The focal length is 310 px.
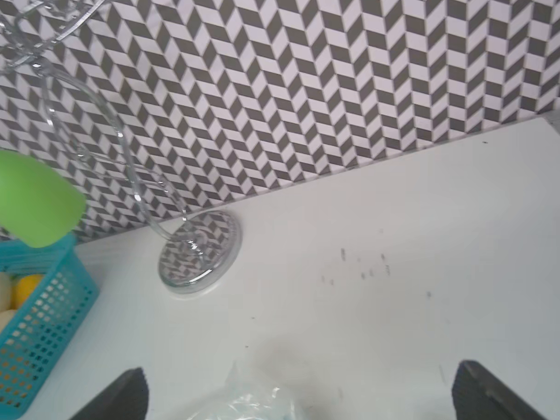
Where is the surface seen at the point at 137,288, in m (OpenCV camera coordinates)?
(-0.231, 0.119, 0.501)

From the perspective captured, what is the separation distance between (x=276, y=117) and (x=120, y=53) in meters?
0.24

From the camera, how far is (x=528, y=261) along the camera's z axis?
13.12 inches

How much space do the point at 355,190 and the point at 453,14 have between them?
24.0 centimetres

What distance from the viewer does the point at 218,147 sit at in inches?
20.58

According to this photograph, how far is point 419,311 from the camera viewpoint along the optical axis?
13.27 inches

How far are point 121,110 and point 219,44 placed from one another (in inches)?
7.95

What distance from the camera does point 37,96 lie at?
18.59 inches

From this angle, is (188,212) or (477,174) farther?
(188,212)

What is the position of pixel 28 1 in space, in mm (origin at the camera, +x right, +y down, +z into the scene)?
(-322, -249, 377)

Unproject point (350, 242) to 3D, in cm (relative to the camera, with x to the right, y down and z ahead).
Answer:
(9.4, 4.0, 42.2)

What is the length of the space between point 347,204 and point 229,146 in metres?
0.21

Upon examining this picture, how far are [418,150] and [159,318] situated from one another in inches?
18.15

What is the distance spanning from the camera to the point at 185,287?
1.502 feet

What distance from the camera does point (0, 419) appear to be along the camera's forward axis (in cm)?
39.8

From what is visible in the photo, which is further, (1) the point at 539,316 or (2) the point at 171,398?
(2) the point at 171,398

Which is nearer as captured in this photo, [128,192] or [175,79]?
[175,79]

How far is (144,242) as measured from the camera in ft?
1.88

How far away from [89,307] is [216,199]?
271 millimetres

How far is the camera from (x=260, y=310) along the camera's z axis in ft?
1.31

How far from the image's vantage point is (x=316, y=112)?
0.47m

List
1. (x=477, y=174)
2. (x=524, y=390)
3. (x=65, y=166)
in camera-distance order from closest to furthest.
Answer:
1. (x=524, y=390)
2. (x=477, y=174)
3. (x=65, y=166)

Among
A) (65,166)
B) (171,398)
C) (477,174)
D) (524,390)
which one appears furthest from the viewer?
(65,166)
